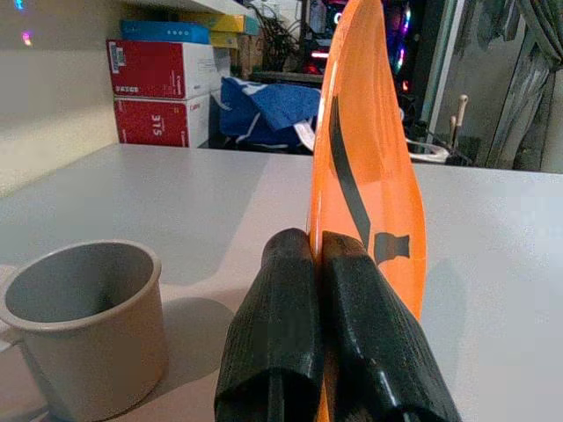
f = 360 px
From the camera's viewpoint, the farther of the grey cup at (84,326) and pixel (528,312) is pixel (528,312).
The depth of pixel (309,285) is 7.0 cm.
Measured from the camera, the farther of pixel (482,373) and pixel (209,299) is pixel (209,299).
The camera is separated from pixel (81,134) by 64.5 cm.
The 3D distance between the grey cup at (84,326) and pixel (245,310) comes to 14.5 cm.
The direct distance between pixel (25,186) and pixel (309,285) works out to 60.1 cm.
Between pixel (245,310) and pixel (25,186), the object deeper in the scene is pixel (25,186).
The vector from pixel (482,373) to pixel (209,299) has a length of 21.8 cm.
